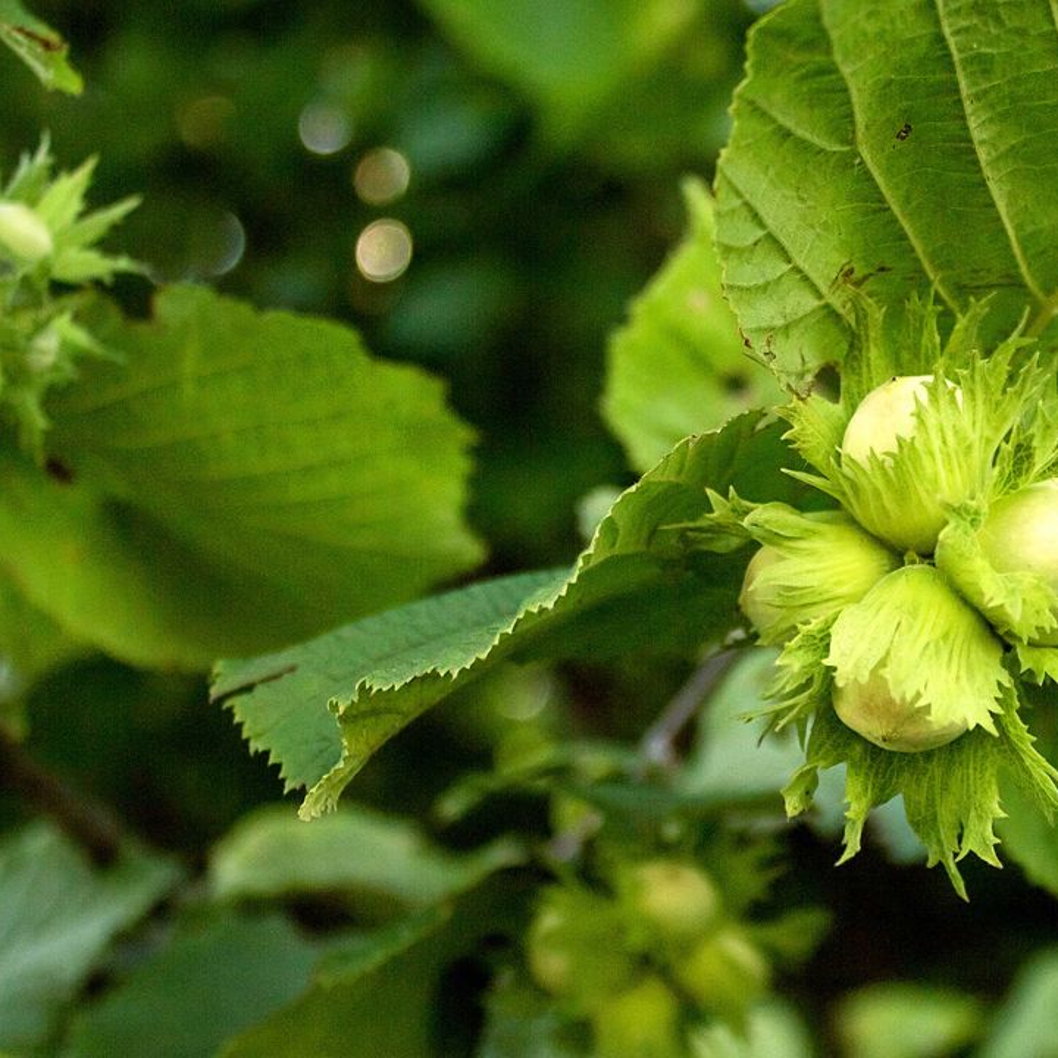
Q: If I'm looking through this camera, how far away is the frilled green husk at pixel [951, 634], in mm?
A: 215 mm.
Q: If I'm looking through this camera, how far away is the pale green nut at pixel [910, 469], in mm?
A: 218 mm.
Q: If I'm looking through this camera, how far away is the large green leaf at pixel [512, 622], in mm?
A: 213 mm.
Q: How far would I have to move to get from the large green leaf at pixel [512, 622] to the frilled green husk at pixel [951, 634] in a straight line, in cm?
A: 4 cm.
